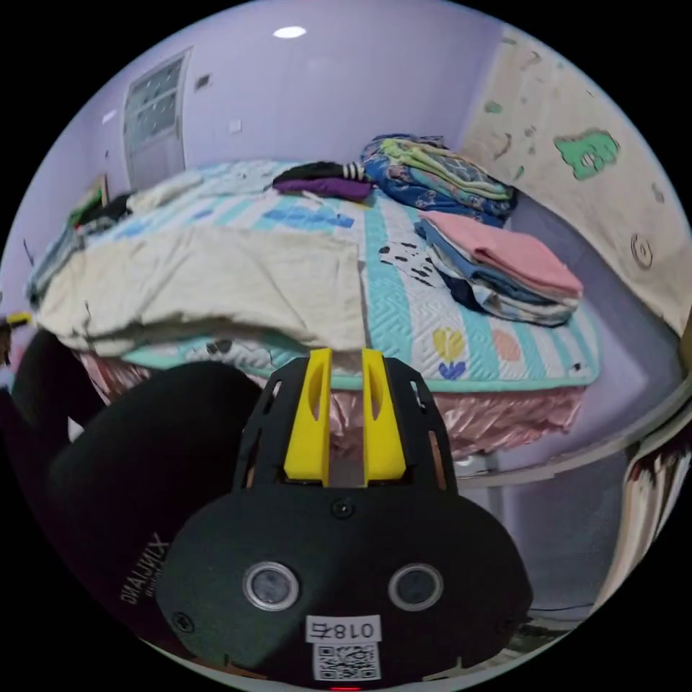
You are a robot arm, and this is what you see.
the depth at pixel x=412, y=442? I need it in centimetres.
6.8 centimetres

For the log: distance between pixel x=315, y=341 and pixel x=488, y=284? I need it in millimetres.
317 millimetres

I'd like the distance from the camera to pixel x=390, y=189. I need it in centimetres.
62.8 centimetres

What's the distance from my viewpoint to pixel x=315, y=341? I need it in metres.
0.248 metres

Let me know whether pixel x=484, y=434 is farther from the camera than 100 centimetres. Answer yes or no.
no

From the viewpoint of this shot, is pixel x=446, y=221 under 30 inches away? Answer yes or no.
yes

